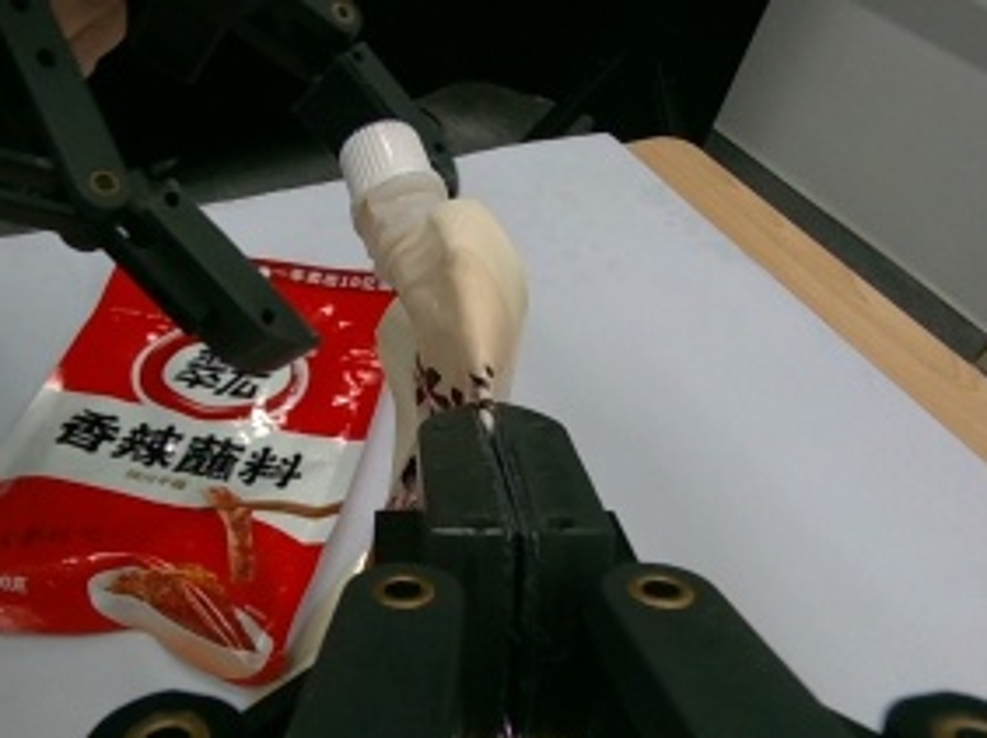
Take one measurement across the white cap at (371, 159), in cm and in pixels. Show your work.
Physical size ≈ 1.9 cm
Opposite edges: (341, 170), (420, 142)
Size in pixels = √((420 − 341)² + (170 − 142)²) = 84 px
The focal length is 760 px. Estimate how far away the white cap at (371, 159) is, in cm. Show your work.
Depth = focal length × physical size ÷ size in pixels = 760 × 1.9 ÷ 84 = 17.2 cm
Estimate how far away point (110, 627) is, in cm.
28.5
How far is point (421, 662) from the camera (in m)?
0.061
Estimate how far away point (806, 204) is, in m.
1.544
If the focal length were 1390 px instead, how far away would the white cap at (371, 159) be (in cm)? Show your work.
Depth = focal length × physical size ÷ size in pixels = 1390 × 1.9 ÷ 84 = 31.4 cm
